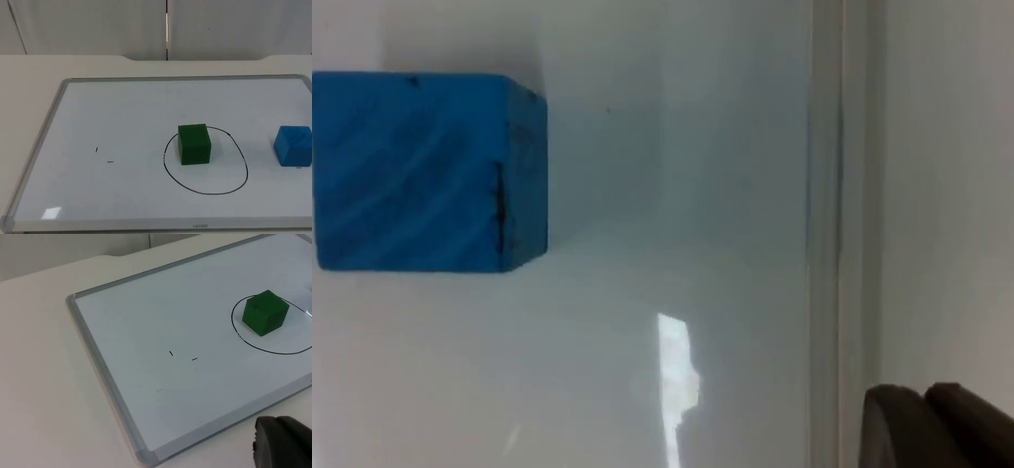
Is it pixel (127, 402) or the whiteboard near (146, 331) that's closer to the camera? -> pixel (127, 402)
What's the range from the camera to the bare bench near (44, 380) (inches)? Roughly is fine. -> 19 in
i need the depth for pixel (274, 449)
Report lengths in inches. Roughly is fine. -> 4 in
the depth at pixel (76, 289) (inches)? Roughly is fine. -> 25 in
Need the farther of pixel (1, 286) and pixel (164, 389) from the camera. -> pixel (1, 286)
